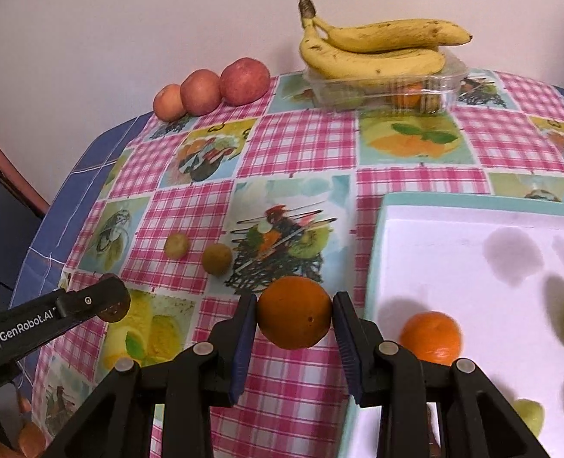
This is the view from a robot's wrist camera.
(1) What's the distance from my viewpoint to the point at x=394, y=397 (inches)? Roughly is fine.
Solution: 2 inches.
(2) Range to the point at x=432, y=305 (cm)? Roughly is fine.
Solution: Somewhere near 15 centimetres.
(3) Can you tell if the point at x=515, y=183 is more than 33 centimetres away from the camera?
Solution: No.
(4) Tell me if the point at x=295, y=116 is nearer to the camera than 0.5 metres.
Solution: Yes.
